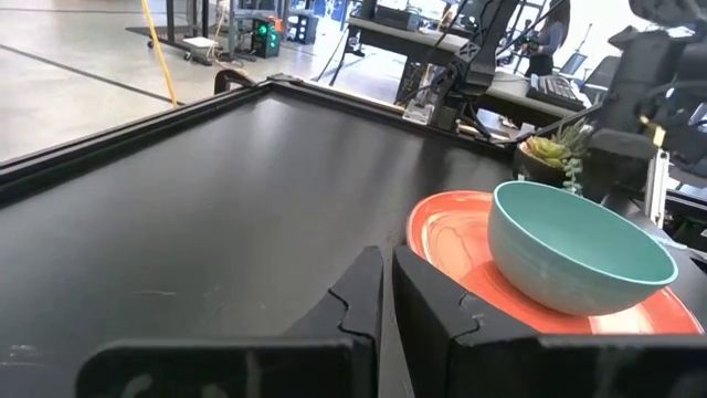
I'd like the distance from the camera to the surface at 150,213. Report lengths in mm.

328 mm.

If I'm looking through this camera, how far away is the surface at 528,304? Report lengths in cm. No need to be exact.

31 cm.

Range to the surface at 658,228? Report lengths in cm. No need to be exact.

56 cm.

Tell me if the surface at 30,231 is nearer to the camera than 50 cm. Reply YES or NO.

YES.

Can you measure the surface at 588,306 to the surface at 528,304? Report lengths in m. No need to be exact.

0.04 m.

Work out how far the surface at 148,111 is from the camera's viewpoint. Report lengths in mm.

2490 mm.

